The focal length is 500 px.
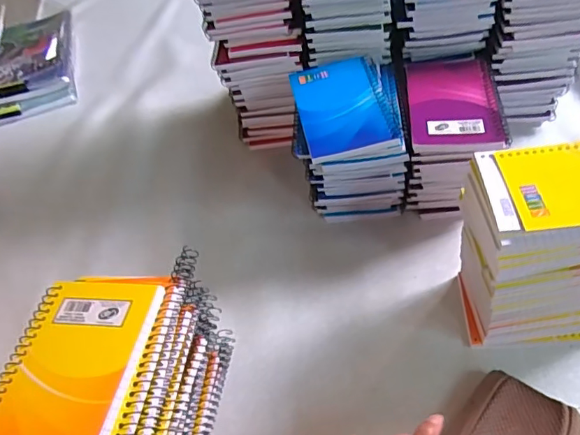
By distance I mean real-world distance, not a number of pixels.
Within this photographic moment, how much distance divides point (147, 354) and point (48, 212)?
0.363 metres

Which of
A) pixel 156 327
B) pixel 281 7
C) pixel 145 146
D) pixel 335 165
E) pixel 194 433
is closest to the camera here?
pixel 156 327

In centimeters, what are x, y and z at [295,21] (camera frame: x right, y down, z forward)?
(0.8, -20.2, 53.3)

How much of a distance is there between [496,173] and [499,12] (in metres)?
0.232

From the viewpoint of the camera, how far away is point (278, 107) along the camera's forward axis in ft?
1.991

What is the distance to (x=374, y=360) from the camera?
0.427 metres

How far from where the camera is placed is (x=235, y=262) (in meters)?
0.536

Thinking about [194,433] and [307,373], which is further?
[307,373]

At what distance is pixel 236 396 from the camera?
424 mm

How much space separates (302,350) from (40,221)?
36.1cm

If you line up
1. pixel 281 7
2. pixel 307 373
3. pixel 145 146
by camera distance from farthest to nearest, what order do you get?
pixel 145 146, pixel 281 7, pixel 307 373

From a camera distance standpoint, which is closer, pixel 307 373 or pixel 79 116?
pixel 307 373

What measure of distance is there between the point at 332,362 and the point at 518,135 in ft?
1.232

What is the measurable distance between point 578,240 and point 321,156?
0.218m

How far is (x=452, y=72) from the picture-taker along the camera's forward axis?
1.704 feet

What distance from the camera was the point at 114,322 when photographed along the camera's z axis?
33.5 cm

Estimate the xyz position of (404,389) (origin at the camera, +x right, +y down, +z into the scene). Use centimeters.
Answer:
(9.8, 14.6, 40.7)

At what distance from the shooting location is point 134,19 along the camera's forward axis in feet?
3.037

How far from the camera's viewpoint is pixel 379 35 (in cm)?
52.9

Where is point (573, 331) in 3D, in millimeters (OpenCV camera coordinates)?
(245, 98, 404)

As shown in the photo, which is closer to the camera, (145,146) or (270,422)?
(270,422)

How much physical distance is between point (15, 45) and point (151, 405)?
0.775 metres

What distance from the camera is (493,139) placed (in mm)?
442
